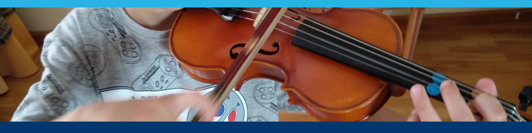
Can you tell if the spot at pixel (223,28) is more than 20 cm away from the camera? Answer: Yes
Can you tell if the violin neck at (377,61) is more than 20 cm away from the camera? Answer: Yes
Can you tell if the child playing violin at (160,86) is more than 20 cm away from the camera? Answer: Yes
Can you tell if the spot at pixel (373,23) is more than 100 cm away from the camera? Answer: No
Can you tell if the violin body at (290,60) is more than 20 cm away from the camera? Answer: Yes
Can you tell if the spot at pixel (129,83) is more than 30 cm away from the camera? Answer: Yes
